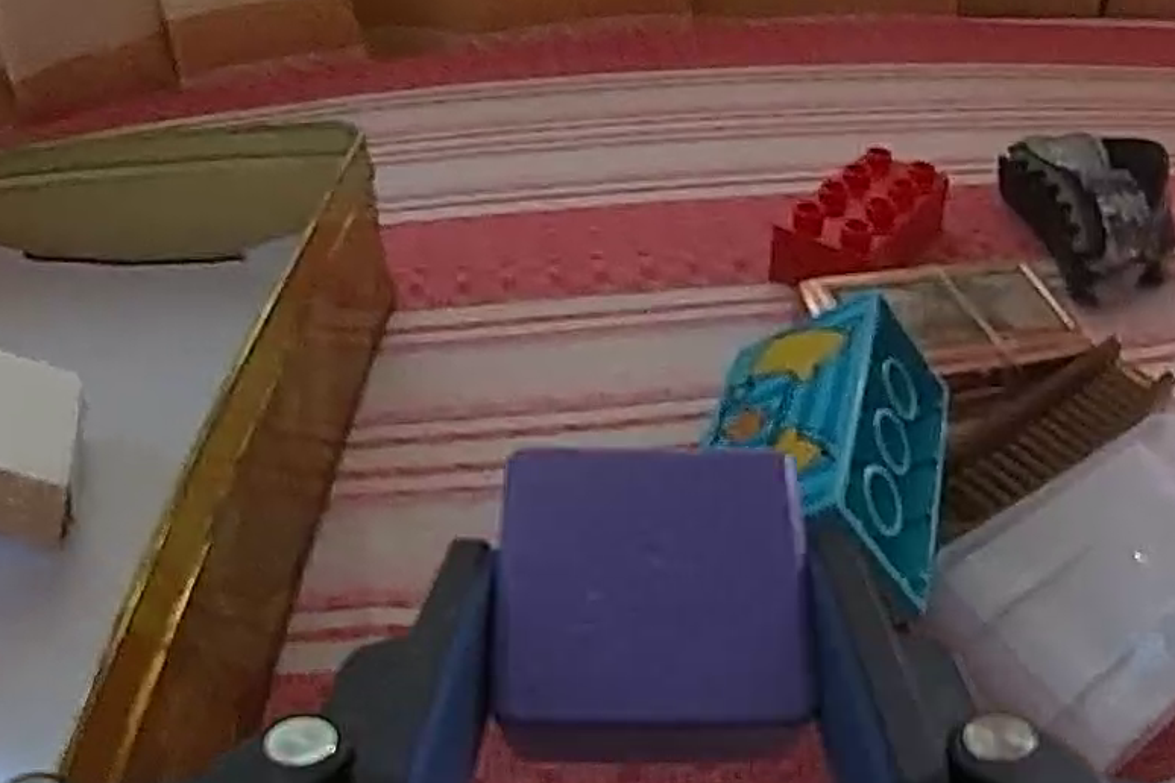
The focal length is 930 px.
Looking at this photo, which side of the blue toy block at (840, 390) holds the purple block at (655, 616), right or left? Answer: left
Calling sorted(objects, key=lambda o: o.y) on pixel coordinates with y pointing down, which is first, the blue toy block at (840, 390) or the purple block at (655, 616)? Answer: the blue toy block
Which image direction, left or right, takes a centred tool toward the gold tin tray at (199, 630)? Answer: left
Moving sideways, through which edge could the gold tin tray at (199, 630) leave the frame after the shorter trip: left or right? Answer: left
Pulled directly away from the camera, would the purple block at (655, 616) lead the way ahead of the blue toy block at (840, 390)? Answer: no
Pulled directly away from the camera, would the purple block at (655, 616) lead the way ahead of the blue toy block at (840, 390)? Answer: no
